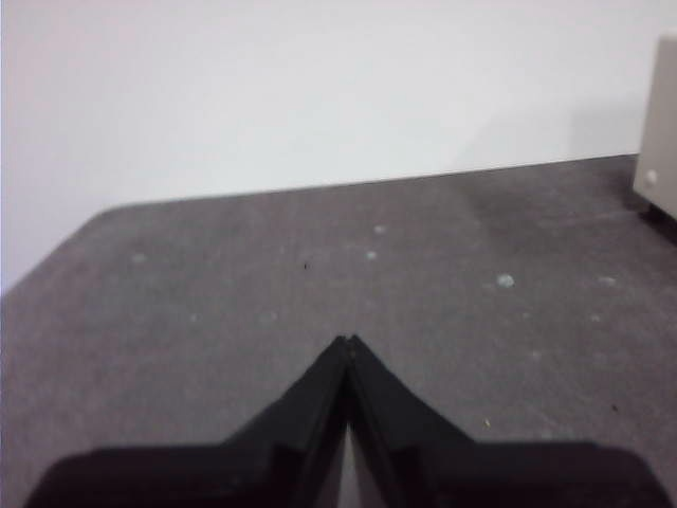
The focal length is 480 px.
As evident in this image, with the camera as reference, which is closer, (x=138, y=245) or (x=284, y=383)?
(x=284, y=383)

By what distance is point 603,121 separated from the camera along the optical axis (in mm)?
764

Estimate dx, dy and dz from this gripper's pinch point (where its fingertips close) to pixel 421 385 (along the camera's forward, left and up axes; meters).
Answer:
(0.236, -0.055, -0.068)

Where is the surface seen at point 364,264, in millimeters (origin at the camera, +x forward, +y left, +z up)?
(540, -20, -10)

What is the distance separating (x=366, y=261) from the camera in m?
0.55

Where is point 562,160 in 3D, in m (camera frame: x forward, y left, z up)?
(0.791, -0.354, 0.155)

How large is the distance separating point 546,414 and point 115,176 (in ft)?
2.30

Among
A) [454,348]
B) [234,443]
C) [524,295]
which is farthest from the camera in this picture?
[524,295]

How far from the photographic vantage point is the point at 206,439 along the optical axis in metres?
0.33

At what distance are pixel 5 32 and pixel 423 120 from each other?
60.5cm

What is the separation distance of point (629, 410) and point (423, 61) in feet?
1.82

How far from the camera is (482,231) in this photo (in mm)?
587

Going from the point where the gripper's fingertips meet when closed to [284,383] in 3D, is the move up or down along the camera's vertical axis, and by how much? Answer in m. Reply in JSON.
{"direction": "down", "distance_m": 0.071}

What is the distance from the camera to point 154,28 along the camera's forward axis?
671mm

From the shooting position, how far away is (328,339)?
42.2cm

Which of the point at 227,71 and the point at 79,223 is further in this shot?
the point at 79,223

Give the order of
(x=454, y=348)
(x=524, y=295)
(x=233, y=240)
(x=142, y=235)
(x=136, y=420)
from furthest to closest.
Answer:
1. (x=142, y=235)
2. (x=233, y=240)
3. (x=524, y=295)
4. (x=454, y=348)
5. (x=136, y=420)

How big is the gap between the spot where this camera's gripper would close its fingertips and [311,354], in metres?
0.29

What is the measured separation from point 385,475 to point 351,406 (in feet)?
0.12

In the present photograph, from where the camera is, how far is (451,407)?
0.34 meters

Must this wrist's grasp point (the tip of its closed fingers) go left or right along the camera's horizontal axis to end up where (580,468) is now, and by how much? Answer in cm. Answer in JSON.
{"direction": "right", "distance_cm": 2.5}

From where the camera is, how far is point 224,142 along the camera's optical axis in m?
0.75

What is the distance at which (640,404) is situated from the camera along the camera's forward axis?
1.062 feet

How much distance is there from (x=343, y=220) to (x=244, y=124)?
23.1 centimetres

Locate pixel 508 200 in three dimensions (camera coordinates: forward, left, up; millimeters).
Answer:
(664, -223, 75)

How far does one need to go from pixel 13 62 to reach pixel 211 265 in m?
0.43

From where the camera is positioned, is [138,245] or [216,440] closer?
[216,440]
